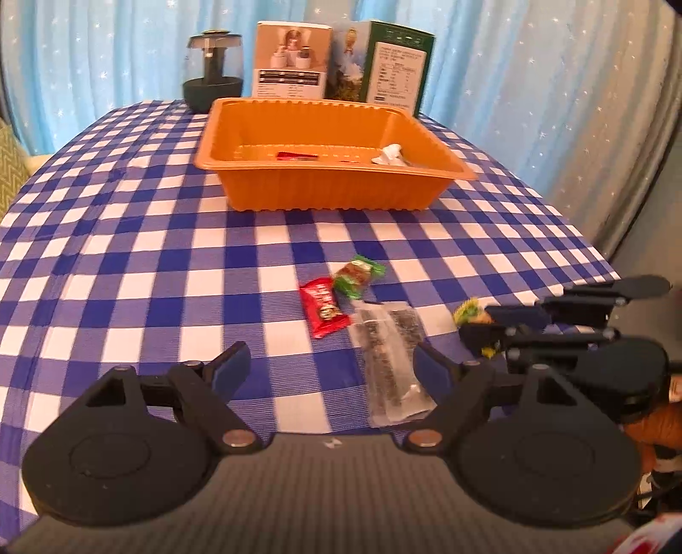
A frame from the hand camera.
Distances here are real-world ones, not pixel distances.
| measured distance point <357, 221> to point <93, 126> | 598 mm |
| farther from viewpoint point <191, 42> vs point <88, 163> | Point <191, 42> |
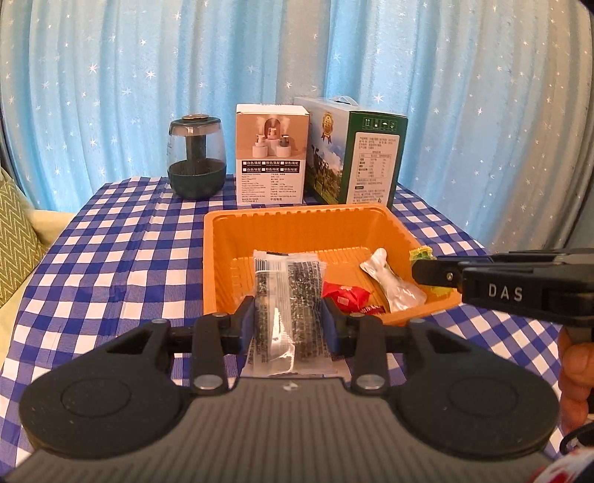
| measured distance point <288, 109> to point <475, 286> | 475 mm |
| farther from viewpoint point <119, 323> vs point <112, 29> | Point <112, 29> |
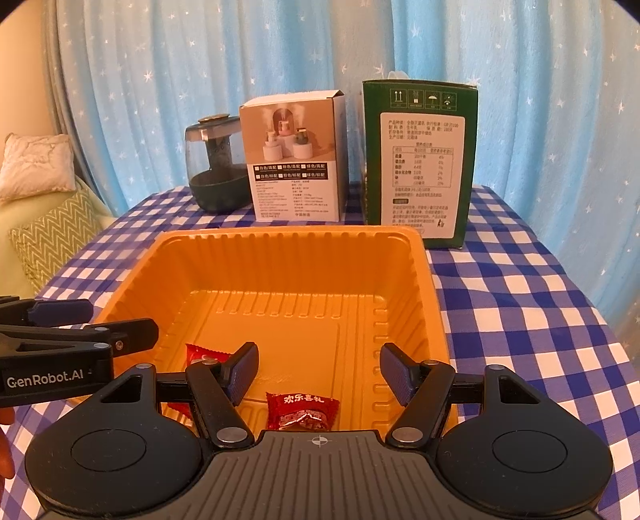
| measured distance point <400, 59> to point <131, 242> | 656 mm |
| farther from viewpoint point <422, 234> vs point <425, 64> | Point <425, 64> |
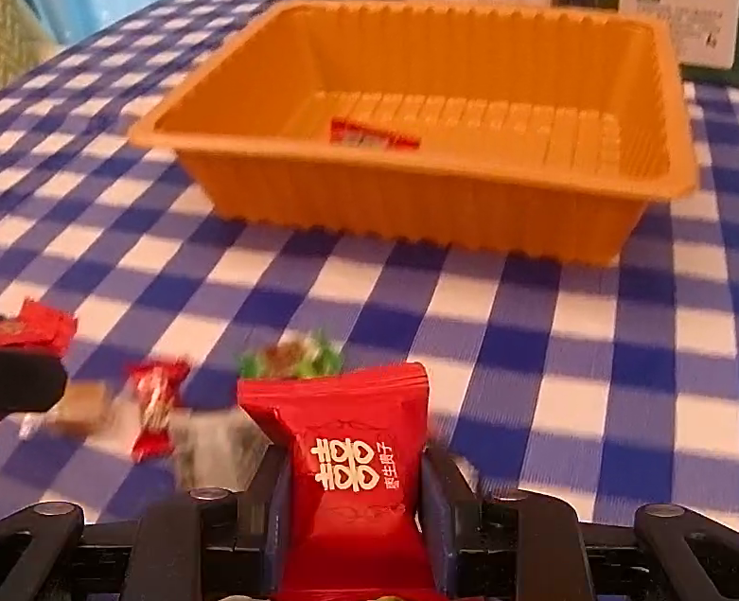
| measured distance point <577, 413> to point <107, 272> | 248 mm |
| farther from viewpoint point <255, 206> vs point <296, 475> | Point <255, 206> |
